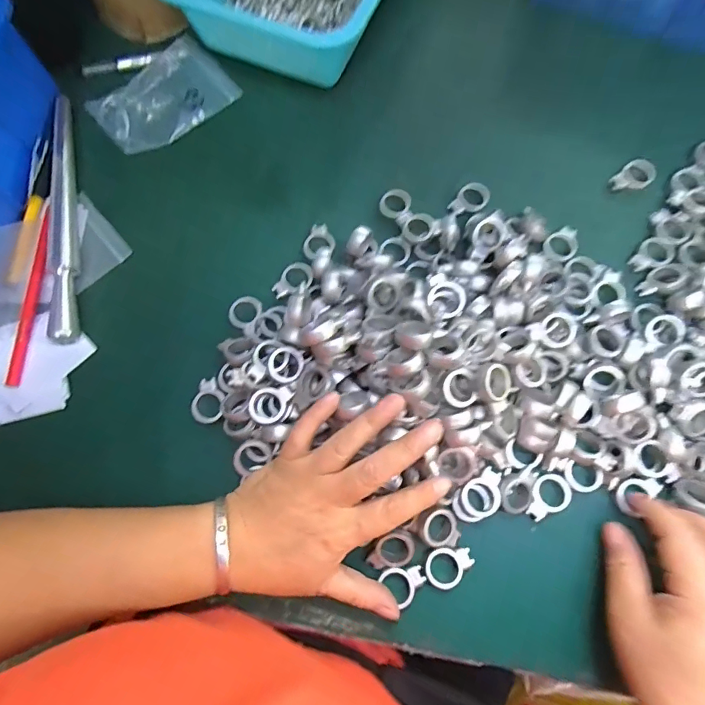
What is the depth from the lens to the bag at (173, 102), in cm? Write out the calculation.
Edges: (108, 137), (216, 61)
Physical size across the line of sight ≈ 12.2 cm
Apparent size = √((216 - 108)² + (137 - 61)²) = 132 px
Focal length ≈ 440 px
Distance from the camera = focal length · physical size / apparent size = 440 · 12.2 / 132 = 40.7 cm
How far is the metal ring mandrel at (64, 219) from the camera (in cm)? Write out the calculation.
Edges: (64, 96), (64, 344)
Physical size across the line of sight ≈ 21.6 cm
Apparent size = 344 - 96 = 248 px
Distance from the camera = focal length · physical size / apparent size = 440 · 21.6 / 248 = 38.3 cm
